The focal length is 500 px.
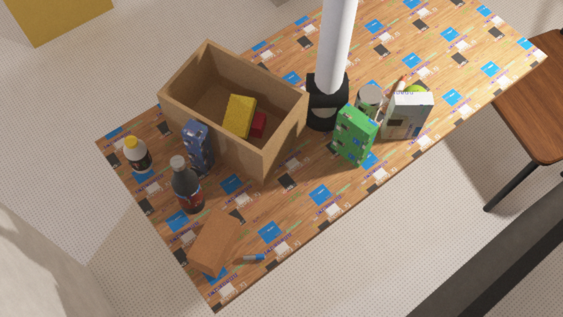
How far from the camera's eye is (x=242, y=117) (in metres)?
1.249

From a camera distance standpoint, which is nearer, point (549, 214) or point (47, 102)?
point (549, 214)

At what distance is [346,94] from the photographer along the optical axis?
1.217 m

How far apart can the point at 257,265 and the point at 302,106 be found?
0.388 meters

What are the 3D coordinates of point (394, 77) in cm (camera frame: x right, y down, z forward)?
(31.9, -23.0, 141.6)

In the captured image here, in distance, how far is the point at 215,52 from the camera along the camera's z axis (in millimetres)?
1259

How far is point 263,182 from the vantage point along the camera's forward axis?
1.229 m

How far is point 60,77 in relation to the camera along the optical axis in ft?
7.299

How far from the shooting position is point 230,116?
4.128 feet

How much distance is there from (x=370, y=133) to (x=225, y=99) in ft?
1.435

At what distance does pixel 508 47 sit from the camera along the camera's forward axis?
1471 mm

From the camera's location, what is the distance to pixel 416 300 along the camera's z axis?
5.958ft

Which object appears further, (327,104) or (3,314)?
(327,104)

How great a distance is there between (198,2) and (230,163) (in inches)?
56.40

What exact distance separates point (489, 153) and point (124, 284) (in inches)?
60.82

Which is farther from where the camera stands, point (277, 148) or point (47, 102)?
point (47, 102)

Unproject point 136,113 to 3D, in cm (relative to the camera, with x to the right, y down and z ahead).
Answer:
(-62.2, -19.3, 214.9)
